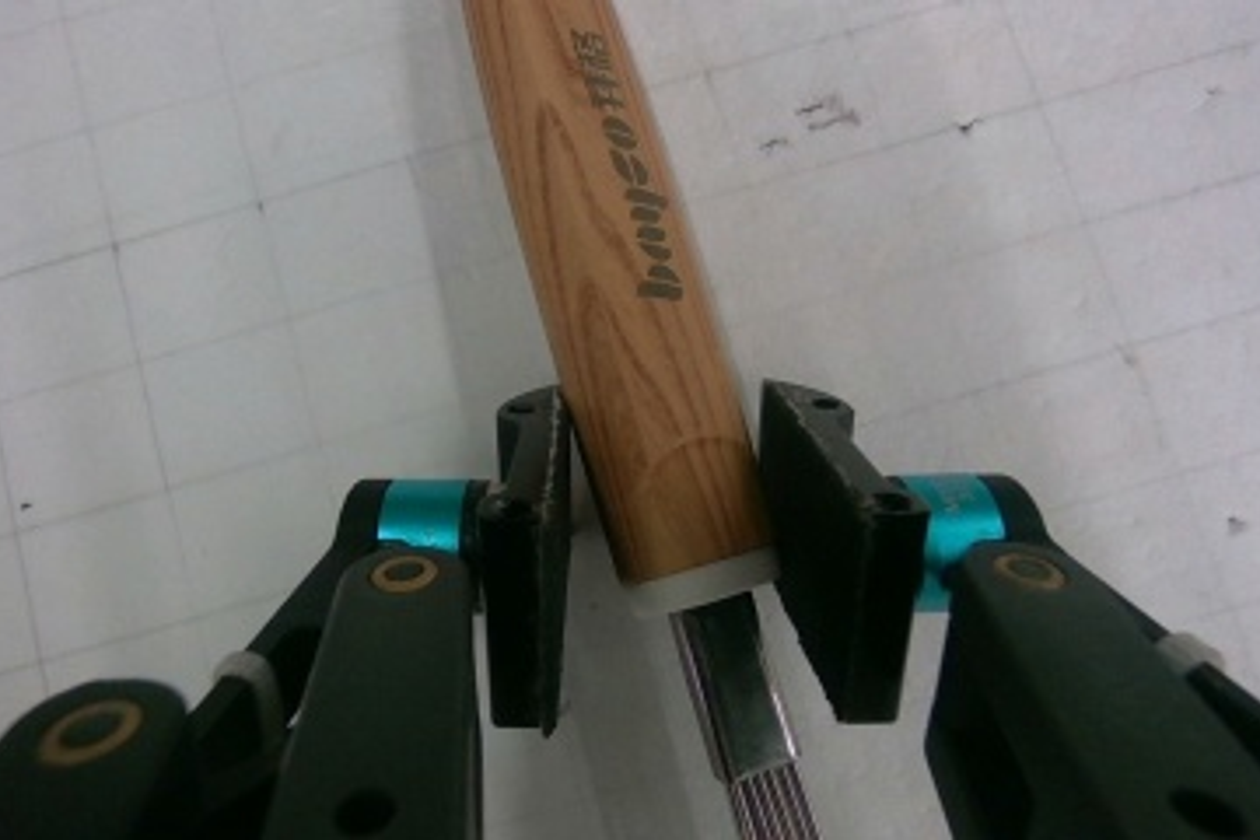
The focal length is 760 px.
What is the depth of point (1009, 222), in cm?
11.4
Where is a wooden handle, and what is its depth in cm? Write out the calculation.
Location: (600, 218)
Endpoints: (544, 314), (698, 268)
Span in pixels = √((698 − 544)² + (314 − 268)²) = 161 px
Physical span ≈ 2.0 cm
Depth = focal length × physical span ÷ span in pixels = 760 × 2.0 ÷ 161 = 9.4 cm
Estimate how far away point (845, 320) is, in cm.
11.3
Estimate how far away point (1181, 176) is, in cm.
11.4
